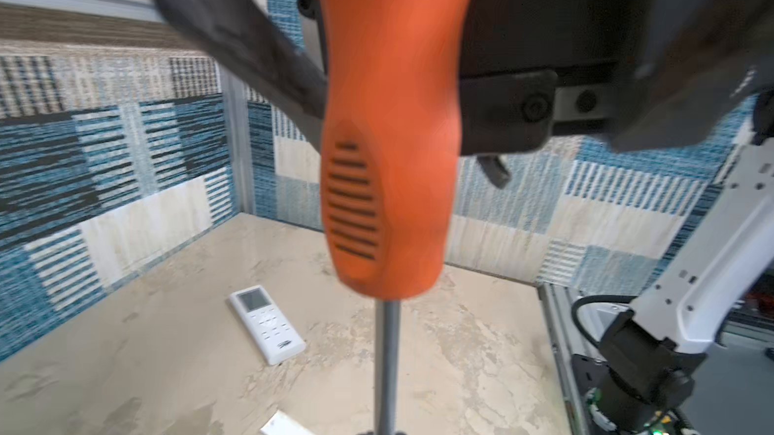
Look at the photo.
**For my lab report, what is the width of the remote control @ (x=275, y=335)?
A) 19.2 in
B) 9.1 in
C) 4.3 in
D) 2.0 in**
D) 2.0 in

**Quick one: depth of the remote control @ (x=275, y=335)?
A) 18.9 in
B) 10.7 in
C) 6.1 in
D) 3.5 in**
A) 18.9 in

